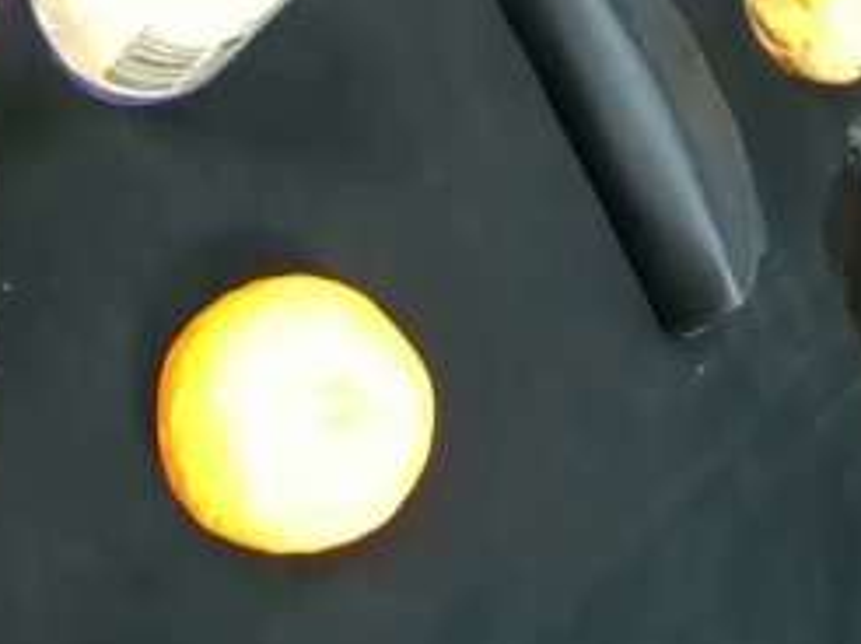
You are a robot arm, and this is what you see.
true width of the orange: 2.8 inches
depth reading for the orange: 11.3 inches
